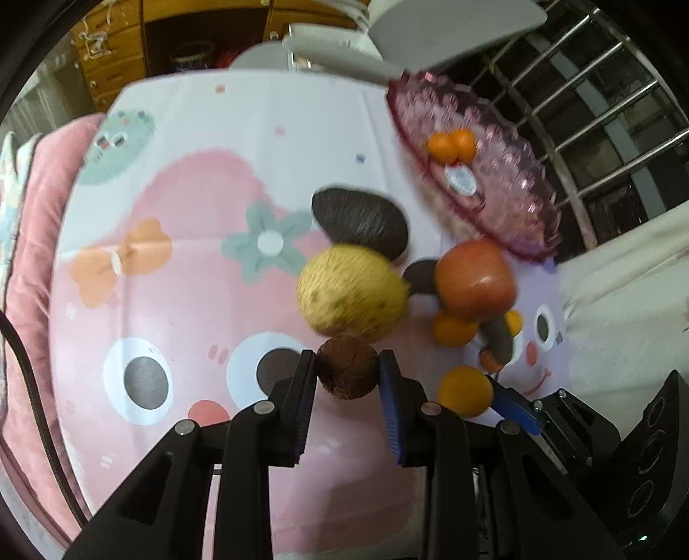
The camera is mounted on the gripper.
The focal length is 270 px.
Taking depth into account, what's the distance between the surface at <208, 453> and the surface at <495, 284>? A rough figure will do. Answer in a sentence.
That's roughly 183 millimeters.
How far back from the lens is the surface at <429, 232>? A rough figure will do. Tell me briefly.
261 millimeters from the camera.
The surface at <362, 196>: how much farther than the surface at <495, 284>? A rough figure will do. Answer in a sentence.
That's about 26 millimeters.
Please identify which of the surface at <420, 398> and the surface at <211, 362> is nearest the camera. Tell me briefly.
Going with the surface at <420, 398>.
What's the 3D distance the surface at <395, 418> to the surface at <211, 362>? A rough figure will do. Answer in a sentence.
My estimate is 149 millimeters.
